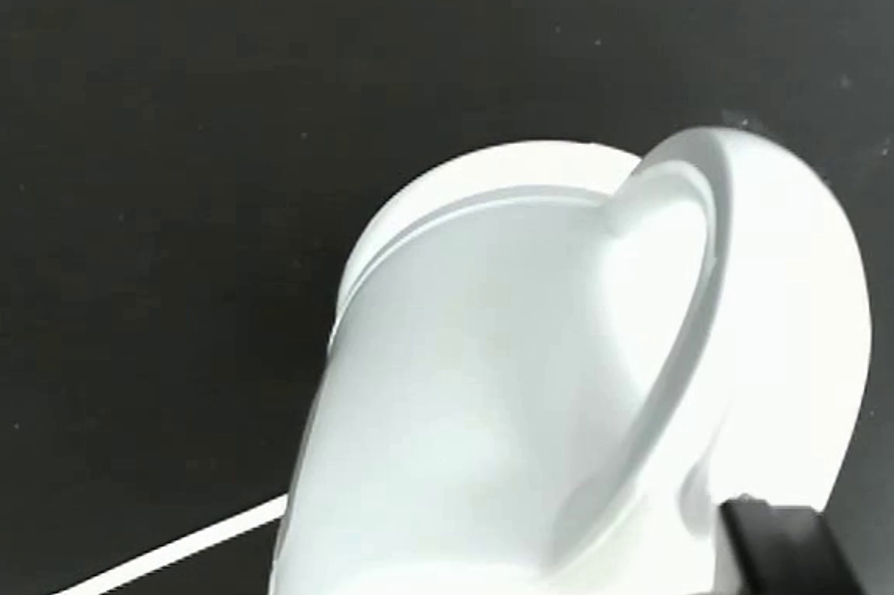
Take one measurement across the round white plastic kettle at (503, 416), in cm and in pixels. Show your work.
Real size ~ 13.1 cm
Opposite edges: (289, 506), (860, 266)
Size in pixels = sqrt((860 - 289)**2 + (506 - 266)**2) = 619 px
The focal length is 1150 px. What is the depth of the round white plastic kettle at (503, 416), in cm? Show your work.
Depth = focal length * real size / size in pixels = 1150 * 13.1 / 619 = 24.3 cm
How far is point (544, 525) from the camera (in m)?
0.212
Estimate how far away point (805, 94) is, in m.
0.334
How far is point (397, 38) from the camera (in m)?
0.323
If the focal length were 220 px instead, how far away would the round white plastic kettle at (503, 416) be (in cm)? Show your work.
Depth = focal length * real size / size in pixels = 220 * 13.1 / 619 = 4.7 cm
